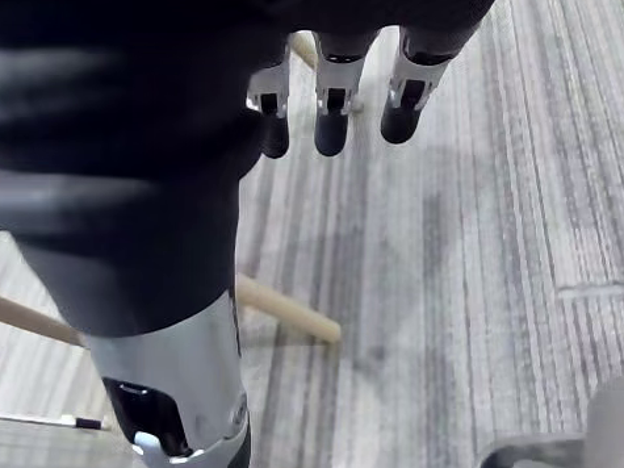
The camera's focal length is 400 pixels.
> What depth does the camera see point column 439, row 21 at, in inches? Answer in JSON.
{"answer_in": 3.5}
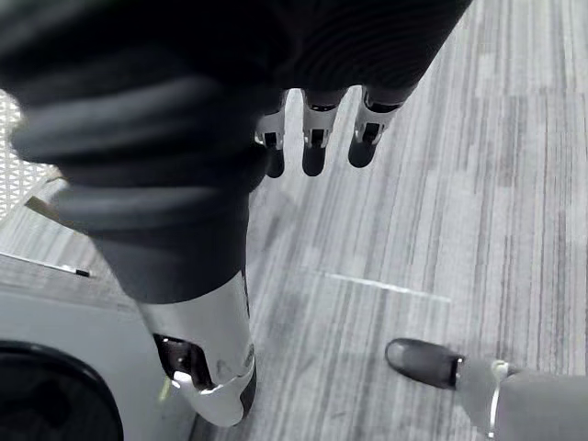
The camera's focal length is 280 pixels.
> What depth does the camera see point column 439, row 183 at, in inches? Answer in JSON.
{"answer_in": 24.7}
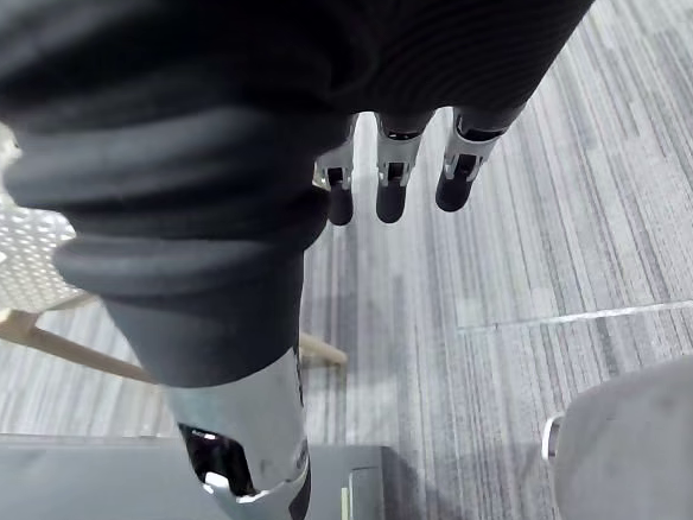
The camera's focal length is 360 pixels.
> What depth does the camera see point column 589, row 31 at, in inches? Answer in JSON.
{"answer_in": 28.4}
